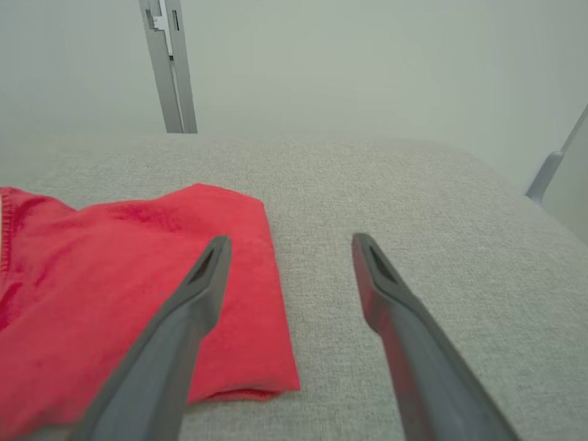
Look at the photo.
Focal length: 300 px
- Let me know the depth of the spot at (x=511, y=234). (in inches)
- 11.6 inches.
- Distance from the spot at (x=401, y=219) to the spot at (x=121, y=145)? (in inches)
- 13.8 inches.
- Of the two, the spot at (x=520, y=390) and the spot at (x=121, y=145), which is closest to the camera?
- The spot at (x=520, y=390).
